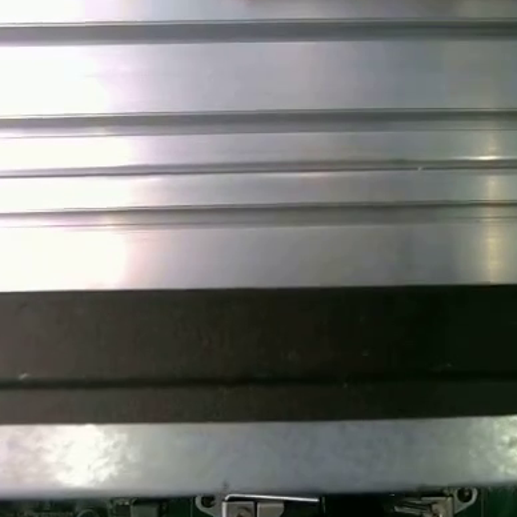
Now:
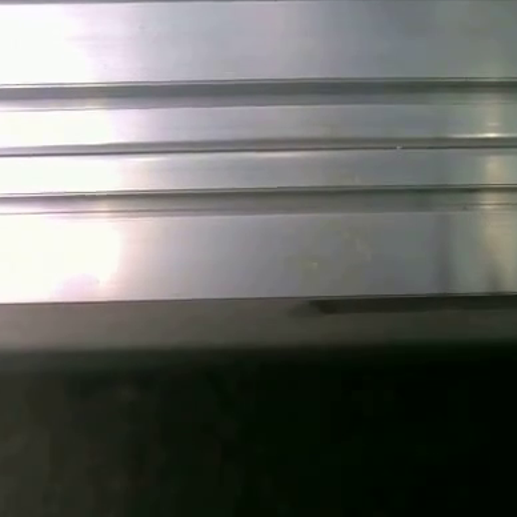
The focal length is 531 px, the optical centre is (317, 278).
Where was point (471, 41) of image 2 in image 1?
[482, 77]
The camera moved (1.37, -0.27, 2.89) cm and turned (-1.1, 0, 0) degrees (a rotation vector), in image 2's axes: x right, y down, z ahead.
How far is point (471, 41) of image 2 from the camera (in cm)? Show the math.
Match in image 1: (482, 77)
Lens distortion: small
With the camera's turn undone = (482, 77) rotated by (1.1, 0, 0) degrees = (483, 65)
Disparity in y = 65 − 41 = 24 px
Pixels from centre = 65 − 278 = -213 px
Depth = (focal length × move down − pixels from centre × move ahead) ÷ disparity = (531 × (-0.27) − (-213) × 2.89) ÷ 24 = (-143.37 − (-615.57)) ÷ 24 = 472.2 ÷ 24 = 19.7 cm
